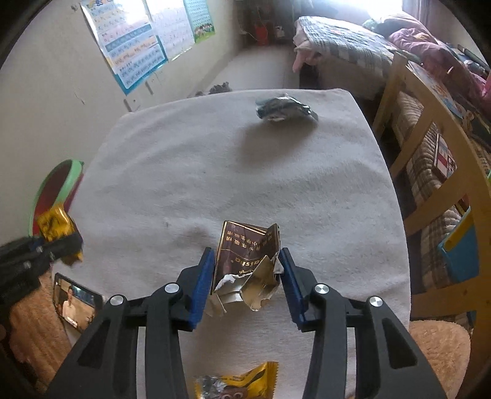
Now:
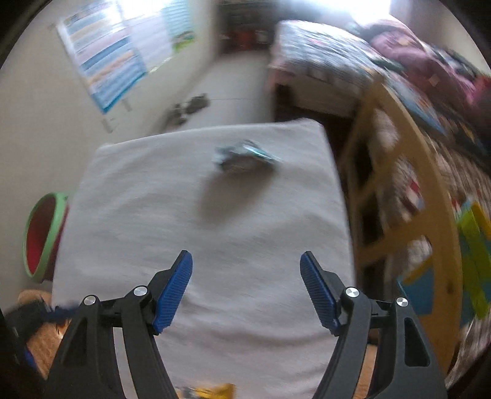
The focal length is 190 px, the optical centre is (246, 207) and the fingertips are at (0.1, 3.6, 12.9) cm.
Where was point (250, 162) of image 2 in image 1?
[291, 111]
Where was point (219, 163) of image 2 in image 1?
[258, 112]
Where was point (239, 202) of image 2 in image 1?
[281, 149]
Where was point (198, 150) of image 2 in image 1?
[231, 107]
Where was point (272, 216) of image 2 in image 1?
[318, 162]
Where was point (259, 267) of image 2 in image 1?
[308, 213]
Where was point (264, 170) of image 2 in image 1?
[304, 122]
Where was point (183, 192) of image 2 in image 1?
[217, 141]
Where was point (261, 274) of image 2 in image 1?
[312, 220]
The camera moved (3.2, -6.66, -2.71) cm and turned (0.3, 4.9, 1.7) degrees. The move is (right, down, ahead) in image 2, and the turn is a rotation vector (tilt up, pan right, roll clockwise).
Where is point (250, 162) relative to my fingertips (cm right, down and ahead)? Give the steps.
In image 1: (291, 111)
Lens distortion: too large to triangulate
Estimated depth ~ 26.4 cm
Right of the camera ~ 0.6 cm
Down from the camera ~ -6.4 cm
Offset = (right, down, depth) - fingertips = (0.6, -6.4, 26.4) - (0.1, 3.6, 12.9) = (0.5, -10.0, 13.5) cm
Between the fingers? no
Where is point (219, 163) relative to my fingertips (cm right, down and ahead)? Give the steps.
In image 1: (258, 112)
Lens distortion: too large to triangulate
Estimated depth ~ 26.2 cm
Right of the camera ~ -3.8 cm
Down from the camera ~ -6.2 cm
Offset = (right, down, depth) - fingertips = (-3.8, -6.2, 26.2) - (0.1, 3.6, 12.9) = (-3.9, -9.8, 13.3) cm
Between the fingers? no
